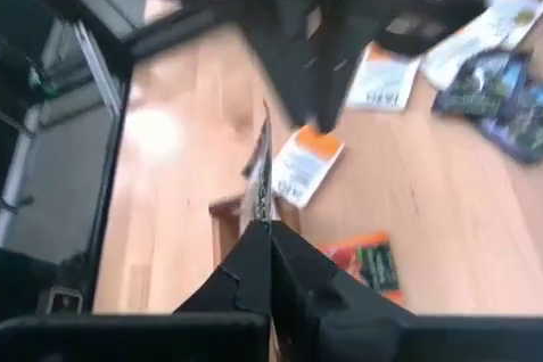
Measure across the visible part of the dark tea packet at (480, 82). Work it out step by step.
Actual size ≈ 5.4 cm
Endpoints: (462, 67), (505, 103)
Size in the image = √((505 - 462)² + (103 - 67)²) = 56 px
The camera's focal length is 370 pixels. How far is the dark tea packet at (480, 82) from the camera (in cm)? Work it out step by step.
Distance = focal length · actual size / size in the image = 370 · 5.4 / 56 = 35.7 cm
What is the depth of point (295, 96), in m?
0.163
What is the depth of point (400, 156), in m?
0.360
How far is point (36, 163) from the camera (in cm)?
238.3
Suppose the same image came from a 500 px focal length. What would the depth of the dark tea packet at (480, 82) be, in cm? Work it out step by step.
Distance = focal length · actual size / size in the image = 500 · 5.4 / 56 = 48.2 cm
